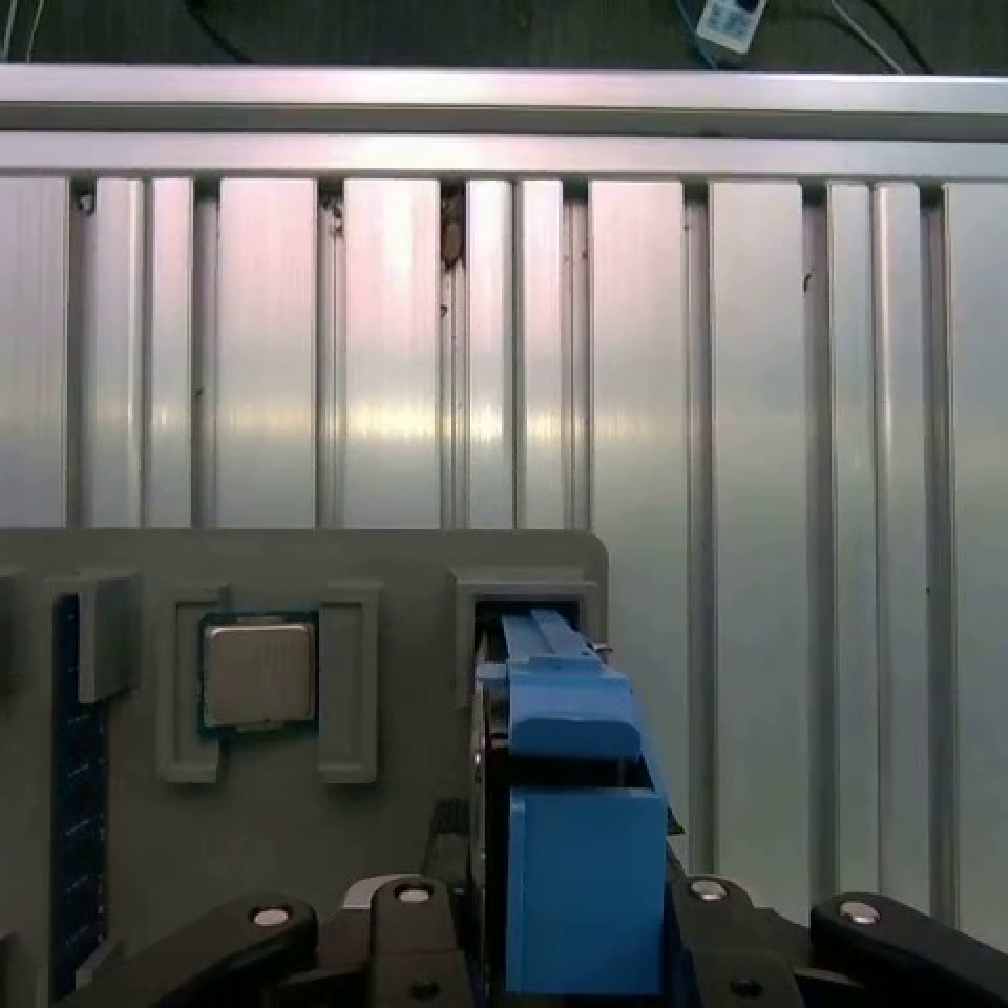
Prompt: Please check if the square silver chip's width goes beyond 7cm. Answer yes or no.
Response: No.

